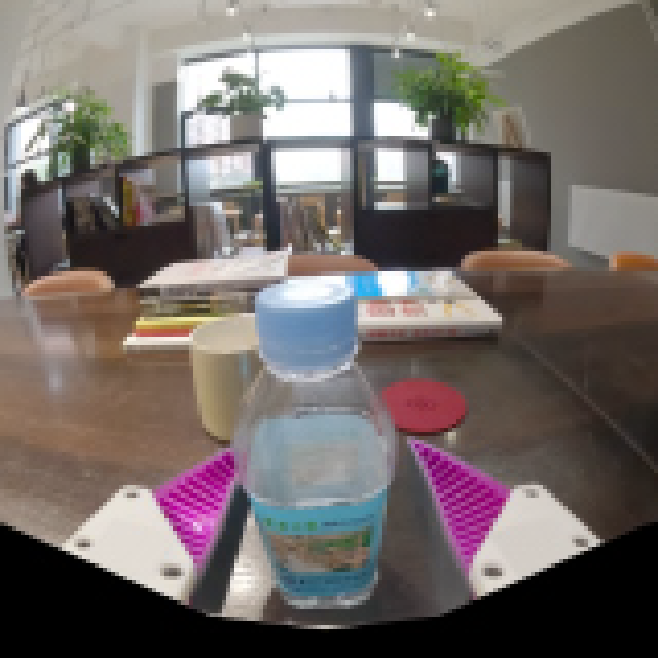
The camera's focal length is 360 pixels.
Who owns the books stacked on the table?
Can't tell from the photo
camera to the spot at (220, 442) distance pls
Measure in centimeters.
29.9 centimetres
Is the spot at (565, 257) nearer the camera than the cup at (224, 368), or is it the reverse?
the cup at (224, 368)
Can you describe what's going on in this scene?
A gripper with magenta fingers is positioned around a plastic bottle at a dark wooden table, with a cup, a red disc and some books nearby. Behind the table are chairs and a dark shelving unit topped with potted plants, in front of bright windows.
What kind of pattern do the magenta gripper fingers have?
Parallel ridges or slats
